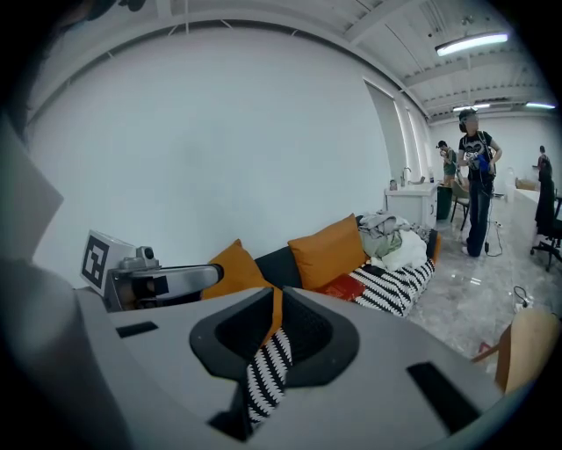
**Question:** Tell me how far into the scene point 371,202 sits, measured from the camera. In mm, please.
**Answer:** 1208 millimeters

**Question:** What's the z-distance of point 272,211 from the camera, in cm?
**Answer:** 84.2 centimeters

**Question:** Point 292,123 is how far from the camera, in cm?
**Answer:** 81.6 centimeters

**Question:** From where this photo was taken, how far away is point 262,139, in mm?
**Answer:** 759 millimeters

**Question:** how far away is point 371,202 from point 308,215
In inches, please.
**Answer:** 31.2 inches

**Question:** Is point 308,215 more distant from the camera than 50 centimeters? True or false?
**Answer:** True

